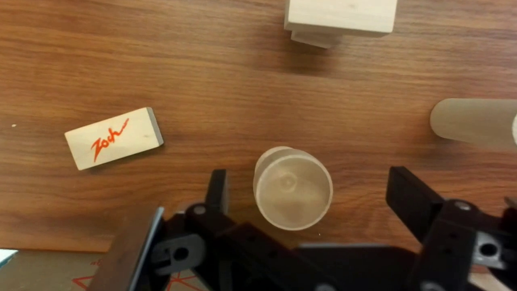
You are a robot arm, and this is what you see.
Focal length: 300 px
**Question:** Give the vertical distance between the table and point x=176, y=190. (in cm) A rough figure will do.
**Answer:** Its height is 0 centimetres.

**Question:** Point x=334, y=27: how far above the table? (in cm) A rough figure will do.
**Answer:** Its height is 6 centimetres.

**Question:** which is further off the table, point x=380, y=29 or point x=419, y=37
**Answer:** Point x=380, y=29 is higher.

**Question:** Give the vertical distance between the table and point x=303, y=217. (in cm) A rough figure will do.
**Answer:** Its height is 7 centimetres.

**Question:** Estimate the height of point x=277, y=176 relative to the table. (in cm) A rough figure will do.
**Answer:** Its height is 7 centimetres.

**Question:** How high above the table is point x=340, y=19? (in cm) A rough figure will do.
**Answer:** Its height is 6 centimetres.

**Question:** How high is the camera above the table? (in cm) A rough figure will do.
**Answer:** It's 23 centimetres up.

